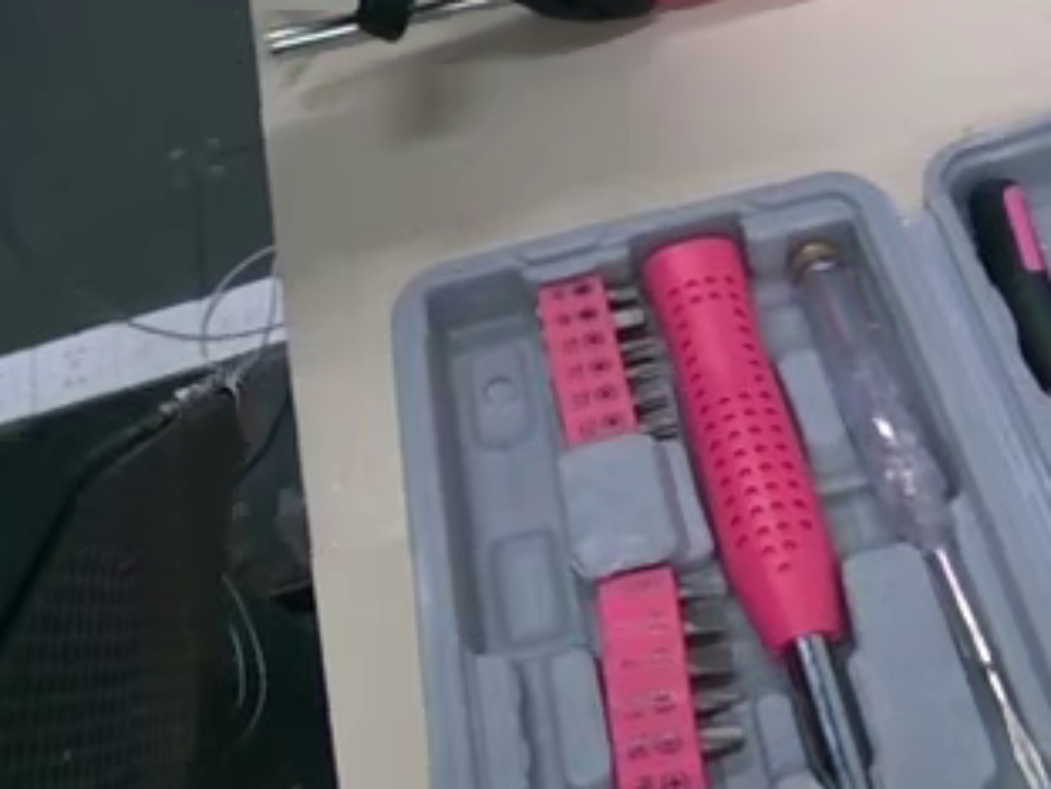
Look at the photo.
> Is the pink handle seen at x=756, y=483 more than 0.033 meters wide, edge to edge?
Nope
